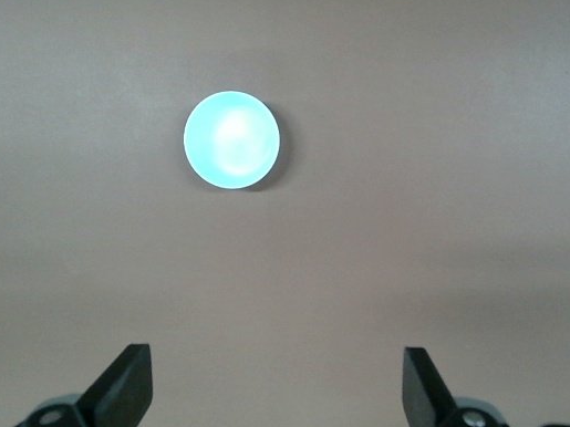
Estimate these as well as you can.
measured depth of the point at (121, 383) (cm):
13.0
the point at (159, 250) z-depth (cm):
60.7
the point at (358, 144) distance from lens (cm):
55.8
